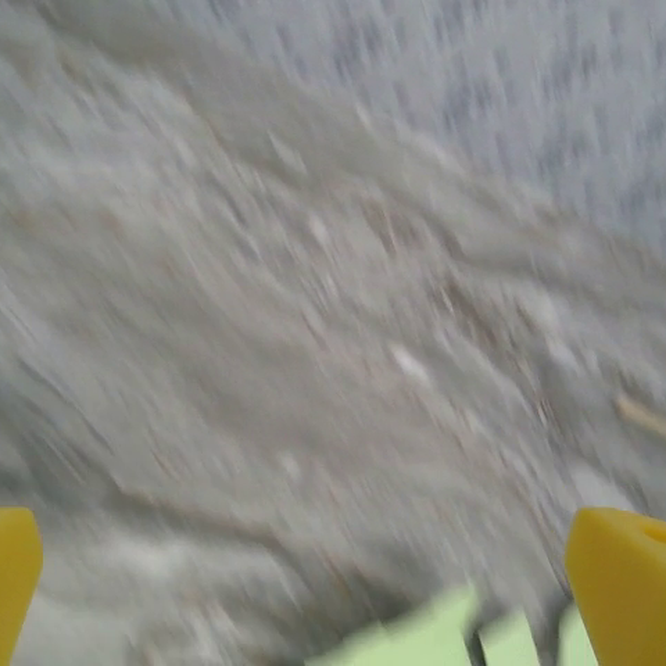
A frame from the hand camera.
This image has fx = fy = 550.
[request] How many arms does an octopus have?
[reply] An octopus has eight arms.
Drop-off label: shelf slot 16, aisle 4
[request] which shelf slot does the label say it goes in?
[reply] It goes in shelf slot 16.
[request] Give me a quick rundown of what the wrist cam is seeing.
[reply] Most of the view is a streaky, uneven grey-brown surface, with a paler bluish-grey mottled area at the top right. Yellow gripper fingers show at the lower left and right edges. Something pale green with dark marks is partly in view at the bottom.
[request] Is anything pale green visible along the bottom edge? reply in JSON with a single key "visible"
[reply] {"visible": true}
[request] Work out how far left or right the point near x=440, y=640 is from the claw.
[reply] right by 67 mm
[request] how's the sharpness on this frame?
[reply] Poor, heavy motion blur.
